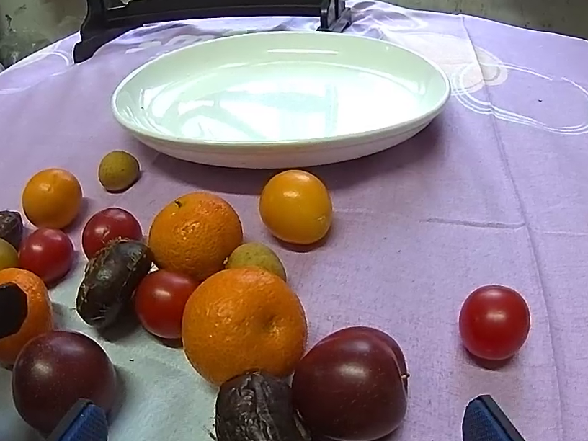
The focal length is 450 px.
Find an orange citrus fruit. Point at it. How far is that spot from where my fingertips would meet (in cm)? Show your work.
Where the fingertips would meet: at (290, 399), depth ≈ 12.9 cm
Orange citrus fruit: at (242, 321), depth ≈ 14.4 cm
Forward = object depth - fingertip depth = 14.4 - 12.9 = 1.5 cm
Right of the fingertips ≈ -1.6 cm
Down from the fingertips ≈ -2.2 cm
Total distance = √(forward² + right² + down²) = √(1.5² + (-1.6)² + (-2.2)²) = 3.1 cm
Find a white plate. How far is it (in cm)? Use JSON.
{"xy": [278, 99], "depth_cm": 33.7}
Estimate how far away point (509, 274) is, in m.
0.20
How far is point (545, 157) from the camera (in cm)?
26.9
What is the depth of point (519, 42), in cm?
43.9
